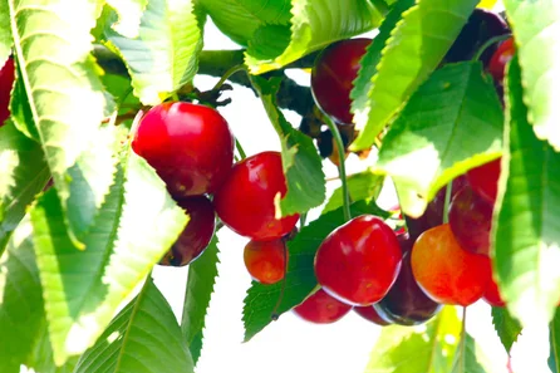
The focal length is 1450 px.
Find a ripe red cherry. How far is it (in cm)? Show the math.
Pixel: (186, 147)
Endpoints: (145, 114), (225, 176)
Size in pixels = sqrt((225 - 145)**2 + (176 - 114)**2) = 101 px
Actual size ~ 2.6 cm
Depth = focal length * actual size / size in pixels = 1450 * 2.6 / 101 = 37.3 cm
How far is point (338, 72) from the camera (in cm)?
41.1
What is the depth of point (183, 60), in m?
0.372
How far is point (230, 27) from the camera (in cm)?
42.8
